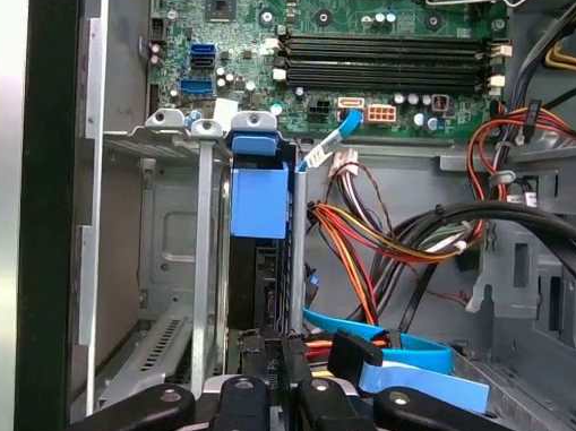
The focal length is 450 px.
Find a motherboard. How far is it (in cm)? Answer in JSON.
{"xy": [294, 15], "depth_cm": 30.9}
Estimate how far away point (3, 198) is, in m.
0.337
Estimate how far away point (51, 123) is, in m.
0.158
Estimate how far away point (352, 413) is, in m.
0.098
